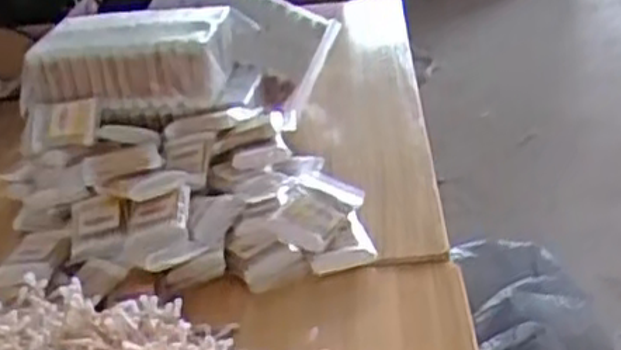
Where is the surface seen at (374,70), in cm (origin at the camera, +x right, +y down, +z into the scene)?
(8.5, -13.9, 116.9)

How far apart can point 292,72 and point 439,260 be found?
0.36 meters

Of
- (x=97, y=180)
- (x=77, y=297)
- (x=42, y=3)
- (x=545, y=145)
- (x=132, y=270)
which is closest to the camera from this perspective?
(x=77, y=297)

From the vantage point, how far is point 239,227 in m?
0.81

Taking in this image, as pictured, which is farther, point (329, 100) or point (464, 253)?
point (464, 253)

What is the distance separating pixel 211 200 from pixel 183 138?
108 mm

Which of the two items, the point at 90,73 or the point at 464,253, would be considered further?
the point at 464,253

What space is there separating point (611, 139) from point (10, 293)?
1291 mm

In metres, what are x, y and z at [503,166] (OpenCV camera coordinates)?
(0.365, -0.016, 1.647)

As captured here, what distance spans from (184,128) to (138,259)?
186mm

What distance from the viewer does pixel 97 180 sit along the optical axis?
853mm

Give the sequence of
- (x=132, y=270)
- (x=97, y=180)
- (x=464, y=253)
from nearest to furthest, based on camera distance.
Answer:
(x=132, y=270), (x=97, y=180), (x=464, y=253)

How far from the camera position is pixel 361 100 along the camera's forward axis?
3.595 ft

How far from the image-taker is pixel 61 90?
0.96 m

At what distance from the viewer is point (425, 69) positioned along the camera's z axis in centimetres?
172.1

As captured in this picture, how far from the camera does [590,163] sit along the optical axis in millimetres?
1665

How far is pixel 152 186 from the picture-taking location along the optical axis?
2.734ft

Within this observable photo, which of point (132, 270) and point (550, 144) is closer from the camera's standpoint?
point (132, 270)

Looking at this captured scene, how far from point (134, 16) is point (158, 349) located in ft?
1.42

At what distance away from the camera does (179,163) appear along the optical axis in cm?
88.8

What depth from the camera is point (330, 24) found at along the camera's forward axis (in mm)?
1104

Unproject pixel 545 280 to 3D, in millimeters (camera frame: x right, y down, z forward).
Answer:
(350, 156, 1291)

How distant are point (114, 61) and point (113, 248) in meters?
0.23
